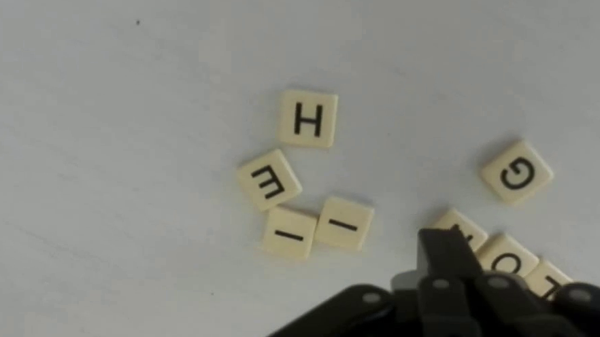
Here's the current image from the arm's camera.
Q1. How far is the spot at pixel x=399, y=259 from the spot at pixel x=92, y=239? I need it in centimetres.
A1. 12.3

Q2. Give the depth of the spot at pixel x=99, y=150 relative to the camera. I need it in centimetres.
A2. 19.4

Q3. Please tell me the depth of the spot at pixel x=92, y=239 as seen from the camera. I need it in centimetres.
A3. 20.9

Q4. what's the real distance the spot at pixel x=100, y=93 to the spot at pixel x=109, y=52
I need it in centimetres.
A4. 1.5

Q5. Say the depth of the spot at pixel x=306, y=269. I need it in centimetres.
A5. 19.8

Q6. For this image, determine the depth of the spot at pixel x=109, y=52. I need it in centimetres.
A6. 18.0

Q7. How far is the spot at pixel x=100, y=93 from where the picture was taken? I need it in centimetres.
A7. 18.6

